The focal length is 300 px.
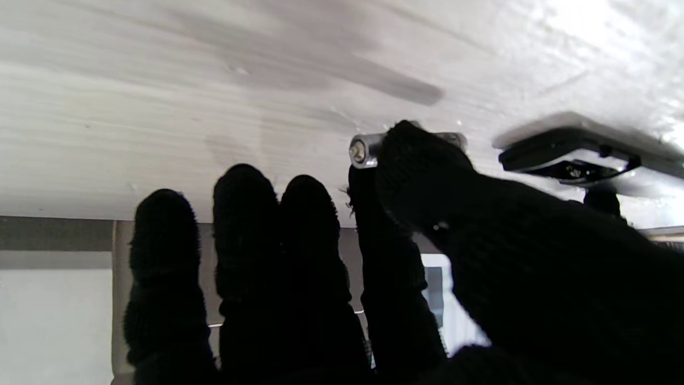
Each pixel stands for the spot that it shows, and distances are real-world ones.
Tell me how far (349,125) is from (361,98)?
0.020 meters

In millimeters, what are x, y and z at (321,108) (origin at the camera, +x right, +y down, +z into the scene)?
(-7, -30, 105)

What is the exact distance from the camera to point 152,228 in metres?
0.088

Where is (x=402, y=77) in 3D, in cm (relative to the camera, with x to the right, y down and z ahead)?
(1.8, -3.4, 8.9)

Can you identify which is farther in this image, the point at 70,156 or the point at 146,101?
the point at 70,156

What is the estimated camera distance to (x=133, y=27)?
0.067 metres

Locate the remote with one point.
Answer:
(572, 154)

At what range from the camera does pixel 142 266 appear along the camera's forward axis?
0.085 metres

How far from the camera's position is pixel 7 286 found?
0.335m

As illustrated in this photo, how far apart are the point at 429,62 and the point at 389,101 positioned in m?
0.022

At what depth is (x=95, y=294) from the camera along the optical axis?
37.3 centimetres

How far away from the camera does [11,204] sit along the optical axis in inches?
10.11

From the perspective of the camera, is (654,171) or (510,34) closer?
(510,34)

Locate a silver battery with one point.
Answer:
(364, 150)

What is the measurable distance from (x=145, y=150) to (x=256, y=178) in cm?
8.4

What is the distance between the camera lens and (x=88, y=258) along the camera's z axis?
1.227ft

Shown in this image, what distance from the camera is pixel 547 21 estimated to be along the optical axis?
68mm

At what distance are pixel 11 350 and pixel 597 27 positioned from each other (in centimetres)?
55.4

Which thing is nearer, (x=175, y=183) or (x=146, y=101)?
(x=146, y=101)
